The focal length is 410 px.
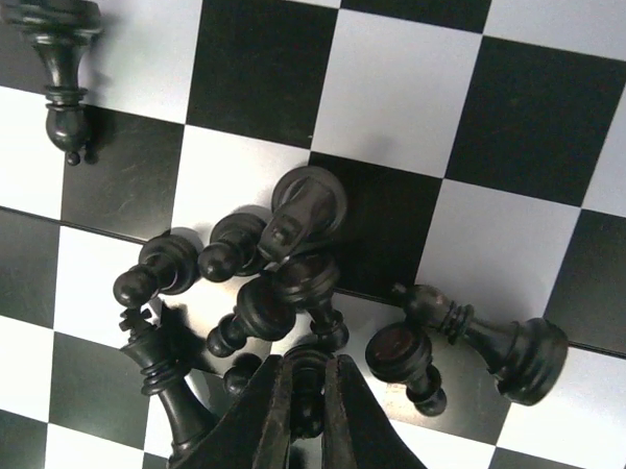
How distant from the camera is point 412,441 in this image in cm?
11.0

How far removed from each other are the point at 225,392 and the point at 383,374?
0.05 metres

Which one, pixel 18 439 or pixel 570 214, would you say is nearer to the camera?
pixel 570 214

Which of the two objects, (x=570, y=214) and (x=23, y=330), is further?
(x=23, y=330)

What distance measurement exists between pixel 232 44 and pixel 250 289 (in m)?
0.06

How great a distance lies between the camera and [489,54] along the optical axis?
0.09 metres

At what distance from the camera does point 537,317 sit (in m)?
0.09

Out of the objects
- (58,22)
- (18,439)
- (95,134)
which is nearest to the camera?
(58,22)

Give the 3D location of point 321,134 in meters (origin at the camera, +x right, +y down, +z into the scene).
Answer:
(0.002, -0.023, 0.096)

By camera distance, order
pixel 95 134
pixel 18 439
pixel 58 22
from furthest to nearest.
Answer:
pixel 18 439 > pixel 95 134 > pixel 58 22

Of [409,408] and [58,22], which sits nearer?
[58,22]

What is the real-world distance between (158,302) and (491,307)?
0.282ft

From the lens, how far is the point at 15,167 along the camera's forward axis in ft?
0.35

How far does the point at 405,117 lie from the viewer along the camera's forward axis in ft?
0.30

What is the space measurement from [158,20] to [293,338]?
0.278 feet

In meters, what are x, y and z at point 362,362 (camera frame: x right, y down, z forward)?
(0.013, 0.033, 0.106)

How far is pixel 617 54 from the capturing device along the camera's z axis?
0.09 meters

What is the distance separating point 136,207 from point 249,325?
44 mm

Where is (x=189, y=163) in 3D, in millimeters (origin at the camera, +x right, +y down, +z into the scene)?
(-31, -18, 101)

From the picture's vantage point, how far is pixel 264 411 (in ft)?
0.21

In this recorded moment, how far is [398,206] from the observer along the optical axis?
9.7cm

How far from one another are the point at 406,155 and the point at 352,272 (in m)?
0.03

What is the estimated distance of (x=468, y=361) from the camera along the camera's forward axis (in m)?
0.10
